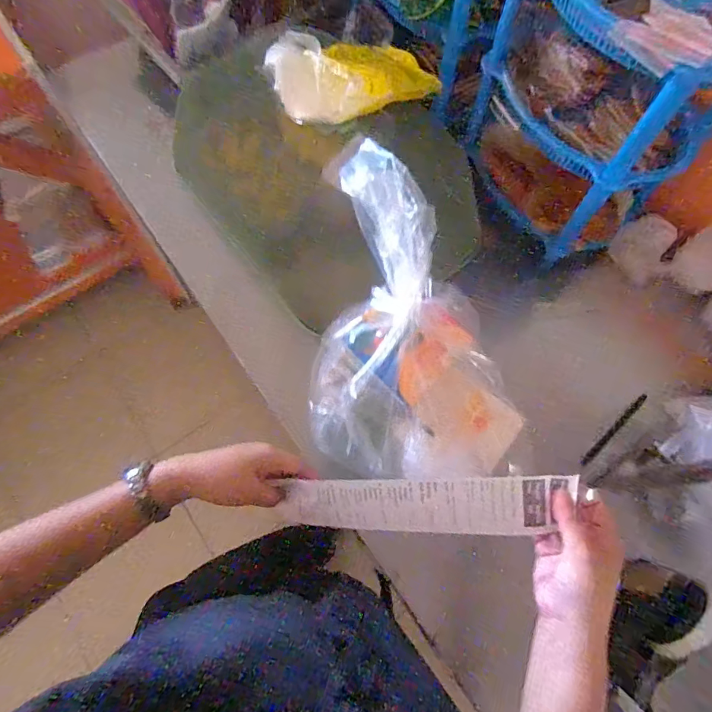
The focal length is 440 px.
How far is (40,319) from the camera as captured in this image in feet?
1.455

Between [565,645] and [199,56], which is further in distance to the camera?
[199,56]

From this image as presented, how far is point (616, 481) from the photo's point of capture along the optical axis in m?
0.590

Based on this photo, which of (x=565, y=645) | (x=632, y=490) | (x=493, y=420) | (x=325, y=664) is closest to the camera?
(x=565, y=645)

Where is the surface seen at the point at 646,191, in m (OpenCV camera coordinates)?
(0.418, -0.236, 0.636)

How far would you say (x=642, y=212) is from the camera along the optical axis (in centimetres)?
64.4

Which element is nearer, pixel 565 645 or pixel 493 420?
pixel 565 645

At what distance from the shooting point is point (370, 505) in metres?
0.404

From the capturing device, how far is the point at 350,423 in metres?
0.456

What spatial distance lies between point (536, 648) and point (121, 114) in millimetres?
1216

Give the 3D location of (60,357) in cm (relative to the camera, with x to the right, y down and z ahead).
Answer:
(-32.5, 0.2, 48.5)

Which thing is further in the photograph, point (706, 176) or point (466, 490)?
point (706, 176)

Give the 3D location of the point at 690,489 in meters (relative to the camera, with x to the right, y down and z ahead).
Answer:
(0.399, 0.160, 0.527)

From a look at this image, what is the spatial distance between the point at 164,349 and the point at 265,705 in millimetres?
412

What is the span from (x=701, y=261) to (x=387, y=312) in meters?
0.517

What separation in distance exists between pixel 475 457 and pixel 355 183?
11.84 inches

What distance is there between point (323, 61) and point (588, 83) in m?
0.330

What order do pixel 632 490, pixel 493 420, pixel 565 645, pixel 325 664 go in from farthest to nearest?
pixel 632 490, pixel 493 420, pixel 325 664, pixel 565 645

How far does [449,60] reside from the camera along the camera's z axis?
1.983 ft

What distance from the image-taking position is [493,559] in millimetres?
611

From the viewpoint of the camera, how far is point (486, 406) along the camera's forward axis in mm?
484

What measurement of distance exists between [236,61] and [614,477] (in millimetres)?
814

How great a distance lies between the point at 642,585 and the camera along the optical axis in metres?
0.479
